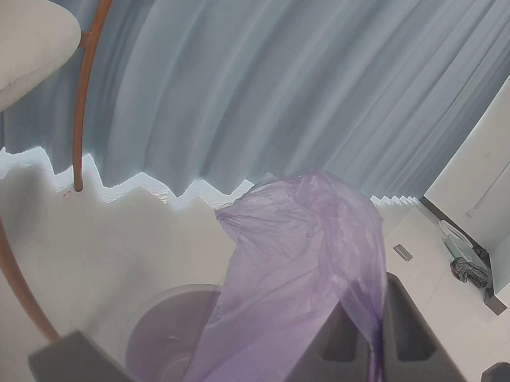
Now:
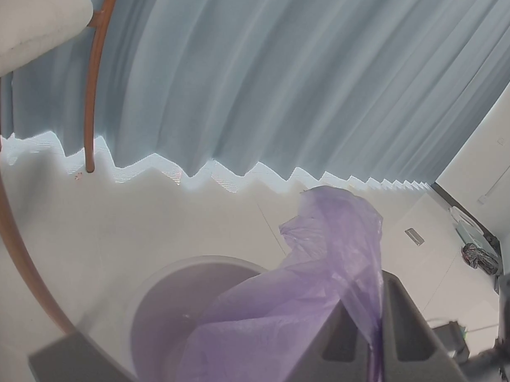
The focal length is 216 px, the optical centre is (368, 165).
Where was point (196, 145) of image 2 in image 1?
[183, 164]
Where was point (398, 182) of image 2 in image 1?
[386, 198]
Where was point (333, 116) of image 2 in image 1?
[321, 135]
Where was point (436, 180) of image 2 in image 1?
[424, 194]
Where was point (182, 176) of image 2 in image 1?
[169, 195]
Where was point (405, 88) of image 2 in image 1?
[392, 106]
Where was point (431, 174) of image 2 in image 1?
[419, 188]
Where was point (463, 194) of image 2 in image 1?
[451, 208]
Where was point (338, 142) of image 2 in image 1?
[326, 160]
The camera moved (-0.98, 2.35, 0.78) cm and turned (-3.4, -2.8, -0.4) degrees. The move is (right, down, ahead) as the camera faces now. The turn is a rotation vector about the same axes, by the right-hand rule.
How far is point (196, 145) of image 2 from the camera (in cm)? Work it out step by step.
Match in image 1: (183, 164)
Lens distortion: too large to triangulate
Depth ≈ 50.1 cm
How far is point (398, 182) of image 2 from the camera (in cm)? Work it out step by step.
Match in image 1: (386, 198)
Lens distortion: small
Corrected for the turn = (386, 198) rotated by (3.4, 2.8, 0.4) degrees = (396, 185)
Disparity in y = 185 - 182 = 3 px, too small to triangulate
Depth ≈ 181.5 cm
